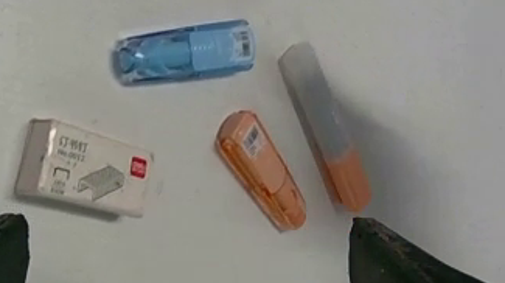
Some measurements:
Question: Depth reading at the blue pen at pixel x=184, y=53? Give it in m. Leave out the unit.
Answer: 0.29

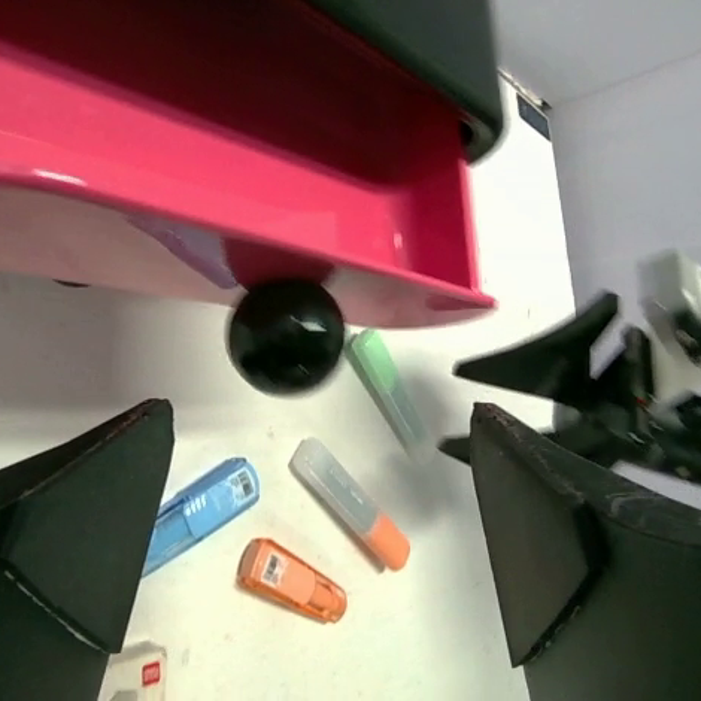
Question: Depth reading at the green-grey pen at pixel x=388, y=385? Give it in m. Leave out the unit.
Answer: 0.41

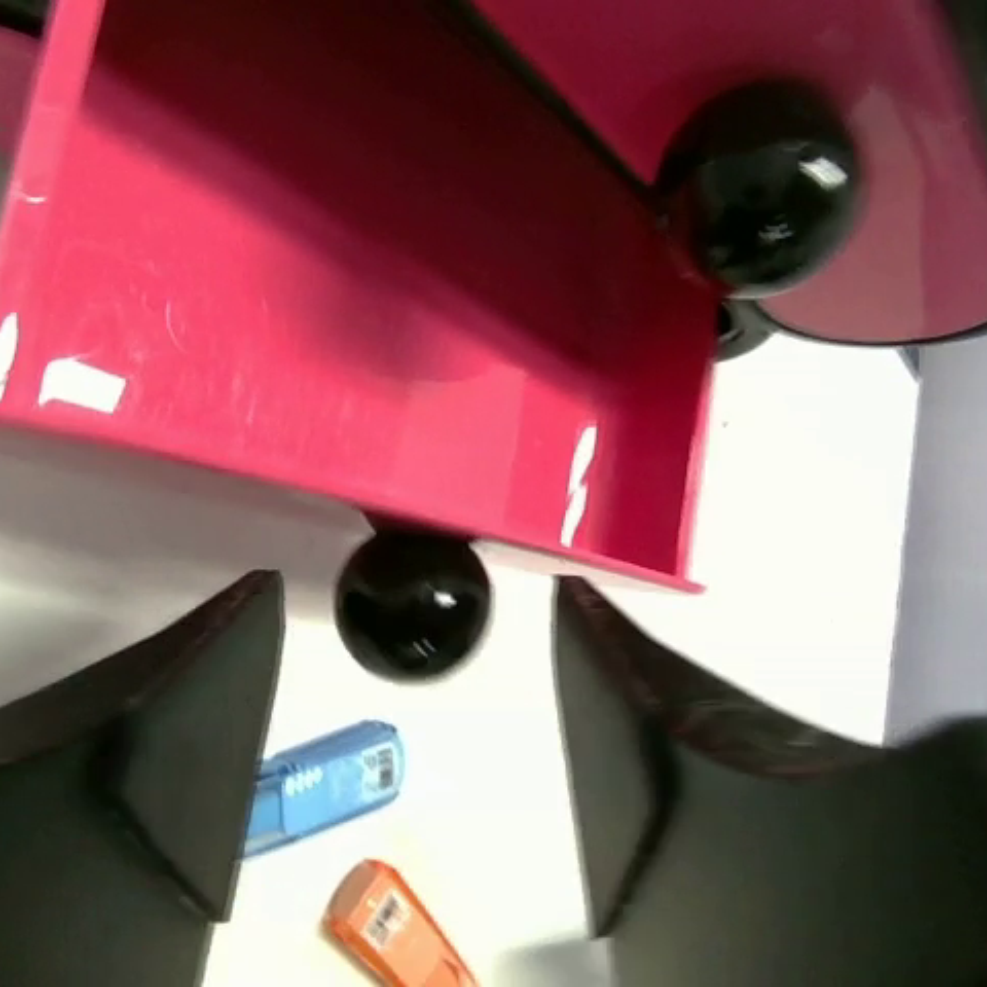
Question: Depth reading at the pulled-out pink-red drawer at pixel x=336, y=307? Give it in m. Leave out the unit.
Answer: 0.17

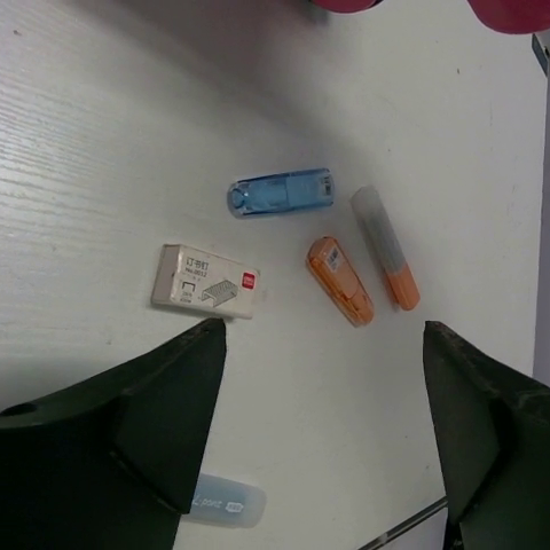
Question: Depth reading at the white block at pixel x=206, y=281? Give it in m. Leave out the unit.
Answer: 0.23

